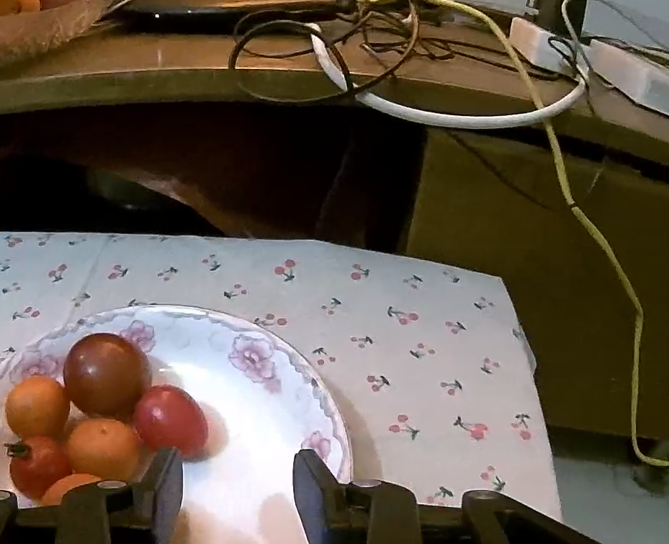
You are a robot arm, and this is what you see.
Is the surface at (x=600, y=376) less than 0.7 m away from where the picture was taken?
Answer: Yes.
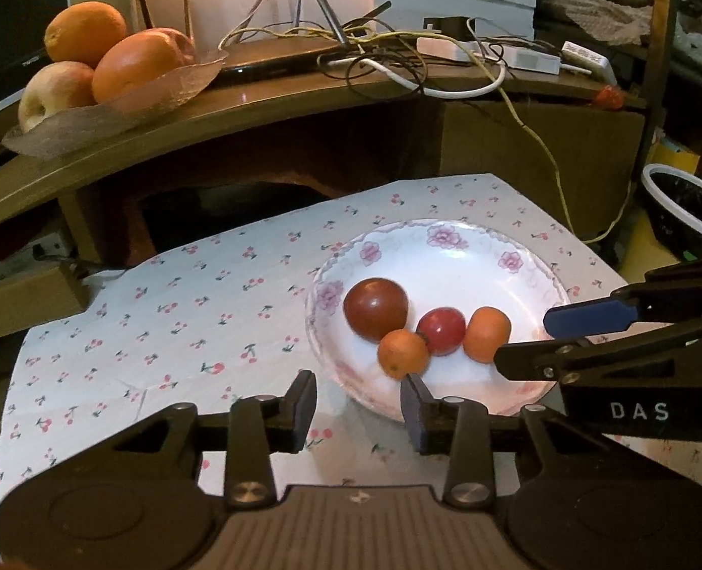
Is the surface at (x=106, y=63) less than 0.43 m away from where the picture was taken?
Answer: Yes.
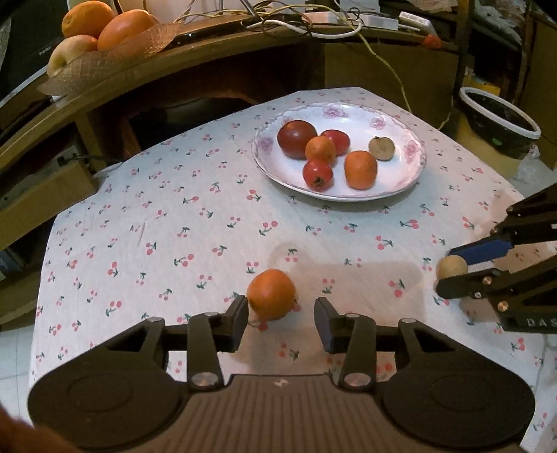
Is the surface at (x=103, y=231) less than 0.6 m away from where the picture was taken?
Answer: Yes.
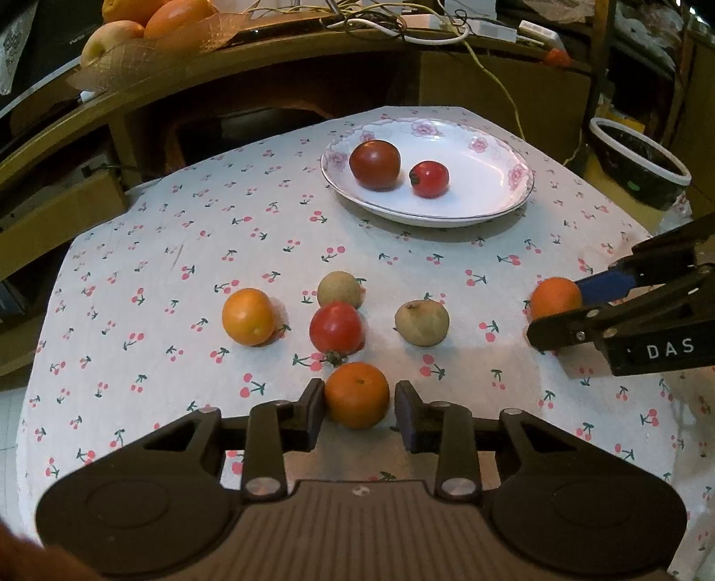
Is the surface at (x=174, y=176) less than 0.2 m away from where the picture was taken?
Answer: No.
